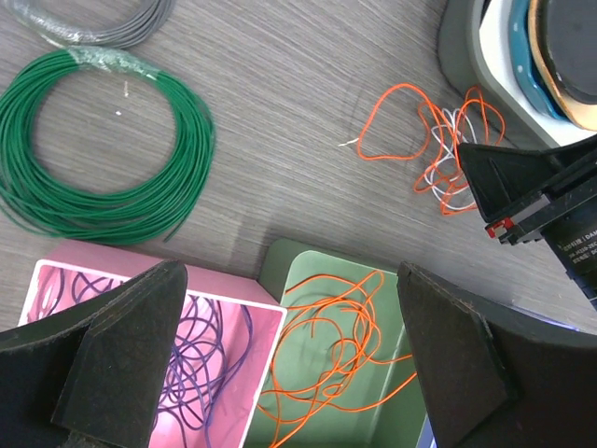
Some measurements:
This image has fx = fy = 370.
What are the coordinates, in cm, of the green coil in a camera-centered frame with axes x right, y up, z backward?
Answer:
(-16.7, 1.2, -24.2)
